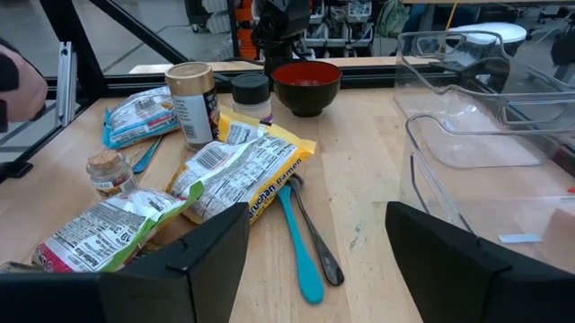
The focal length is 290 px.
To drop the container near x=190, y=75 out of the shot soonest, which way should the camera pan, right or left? right
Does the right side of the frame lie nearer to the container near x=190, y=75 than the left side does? no
